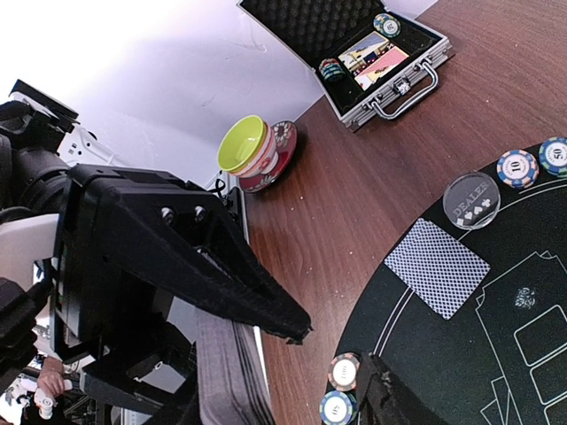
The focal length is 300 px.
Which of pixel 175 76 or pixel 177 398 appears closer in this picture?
pixel 177 398

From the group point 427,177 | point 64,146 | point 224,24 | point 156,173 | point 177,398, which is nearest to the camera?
point 177,398

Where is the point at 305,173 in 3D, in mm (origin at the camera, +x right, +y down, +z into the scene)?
(28, -58, 480)

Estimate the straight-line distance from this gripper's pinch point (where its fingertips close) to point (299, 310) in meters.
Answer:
0.024

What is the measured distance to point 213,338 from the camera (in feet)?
0.276

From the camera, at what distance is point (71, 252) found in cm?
9.3

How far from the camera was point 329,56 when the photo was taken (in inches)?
20.90

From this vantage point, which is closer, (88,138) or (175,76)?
(88,138)

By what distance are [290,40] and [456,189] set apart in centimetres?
41.9

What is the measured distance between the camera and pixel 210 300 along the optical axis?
0.297 ft

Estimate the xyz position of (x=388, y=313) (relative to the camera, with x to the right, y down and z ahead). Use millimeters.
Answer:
(100, 103, 275)

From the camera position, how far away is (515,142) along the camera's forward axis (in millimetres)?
247

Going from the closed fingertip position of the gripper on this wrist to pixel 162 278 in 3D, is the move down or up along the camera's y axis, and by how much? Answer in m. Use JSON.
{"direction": "up", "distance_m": 0.033}

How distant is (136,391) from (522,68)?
46.3cm

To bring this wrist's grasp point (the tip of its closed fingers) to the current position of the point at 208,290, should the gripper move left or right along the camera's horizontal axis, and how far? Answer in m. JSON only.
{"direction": "left", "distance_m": 0.027}

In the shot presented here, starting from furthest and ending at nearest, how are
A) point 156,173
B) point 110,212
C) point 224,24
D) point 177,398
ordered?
point 224,24 > point 156,173 > point 110,212 > point 177,398

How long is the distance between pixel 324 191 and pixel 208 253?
12.36 inches

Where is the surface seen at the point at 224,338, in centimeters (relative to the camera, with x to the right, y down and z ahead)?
(-1.9, 3.9, 8.5)

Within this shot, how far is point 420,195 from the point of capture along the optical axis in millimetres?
313

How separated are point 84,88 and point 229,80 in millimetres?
322

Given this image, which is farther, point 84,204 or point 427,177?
point 427,177

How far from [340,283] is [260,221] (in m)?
0.212

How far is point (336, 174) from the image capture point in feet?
1.395

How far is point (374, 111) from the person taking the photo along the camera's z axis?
39.8 cm

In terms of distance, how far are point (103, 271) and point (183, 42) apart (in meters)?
0.543

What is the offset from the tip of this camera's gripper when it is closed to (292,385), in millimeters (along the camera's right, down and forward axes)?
(4, 152, 221)

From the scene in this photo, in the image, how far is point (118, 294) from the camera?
0.374 feet
